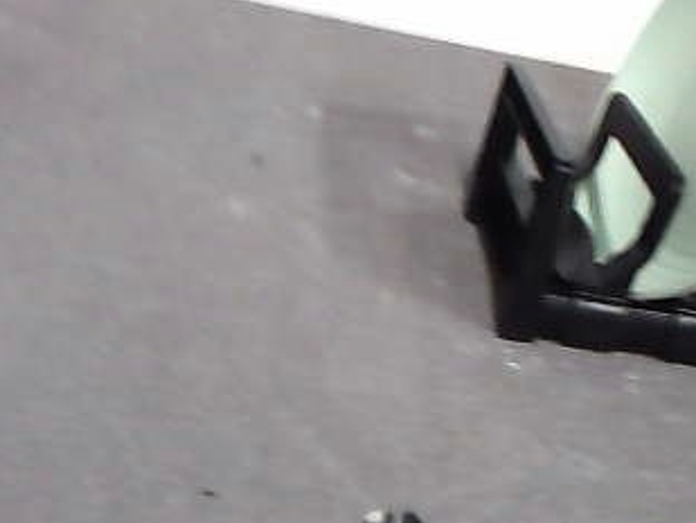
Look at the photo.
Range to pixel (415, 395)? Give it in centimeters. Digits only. 36.7
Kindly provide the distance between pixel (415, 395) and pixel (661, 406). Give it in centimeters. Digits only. 10.3
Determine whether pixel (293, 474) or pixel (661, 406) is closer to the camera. pixel (293, 474)
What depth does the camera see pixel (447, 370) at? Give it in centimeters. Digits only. 38.6
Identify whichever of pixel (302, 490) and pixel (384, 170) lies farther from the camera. pixel (384, 170)
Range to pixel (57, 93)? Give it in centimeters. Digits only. 53.1
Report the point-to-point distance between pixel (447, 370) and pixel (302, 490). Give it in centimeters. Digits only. 9.6
